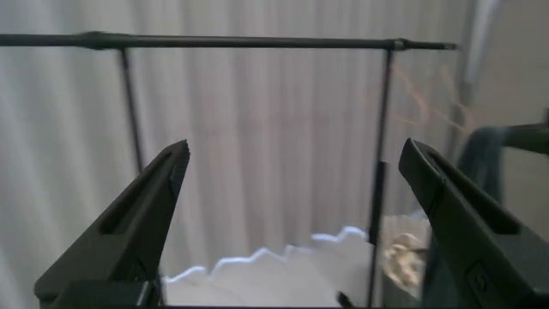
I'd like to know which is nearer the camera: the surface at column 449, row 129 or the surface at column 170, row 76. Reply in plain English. The surface at column 170, row 76 is in front.
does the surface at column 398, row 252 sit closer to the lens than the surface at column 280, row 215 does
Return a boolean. True
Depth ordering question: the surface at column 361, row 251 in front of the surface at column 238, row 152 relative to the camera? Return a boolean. False
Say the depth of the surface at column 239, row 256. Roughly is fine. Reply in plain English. 159 centimetres.
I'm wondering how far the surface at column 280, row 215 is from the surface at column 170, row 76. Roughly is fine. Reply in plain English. Straight line: 90 centimetres.
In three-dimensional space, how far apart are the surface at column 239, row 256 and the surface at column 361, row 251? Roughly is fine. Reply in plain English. It's about 71 centimetres.
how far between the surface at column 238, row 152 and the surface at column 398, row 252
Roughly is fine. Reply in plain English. Looks like 84 centimetres.
